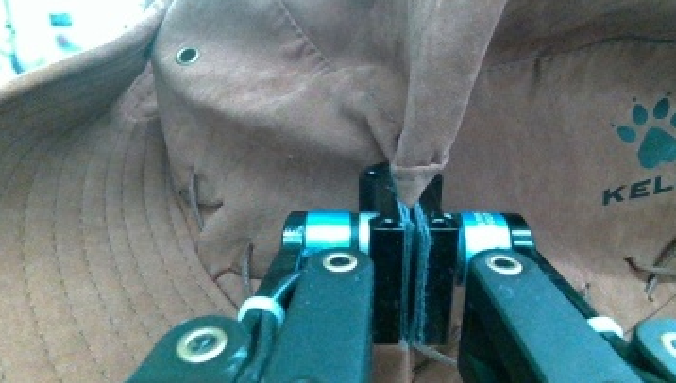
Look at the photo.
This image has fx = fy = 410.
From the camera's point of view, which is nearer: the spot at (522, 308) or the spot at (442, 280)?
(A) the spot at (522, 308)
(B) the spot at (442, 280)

A

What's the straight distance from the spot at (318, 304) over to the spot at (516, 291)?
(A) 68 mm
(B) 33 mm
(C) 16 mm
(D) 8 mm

B

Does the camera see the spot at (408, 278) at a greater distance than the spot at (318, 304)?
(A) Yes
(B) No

A

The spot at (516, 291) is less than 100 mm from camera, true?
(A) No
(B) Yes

B

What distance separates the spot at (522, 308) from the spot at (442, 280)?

25 mm.

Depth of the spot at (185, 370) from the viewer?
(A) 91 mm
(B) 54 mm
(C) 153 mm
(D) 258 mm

B

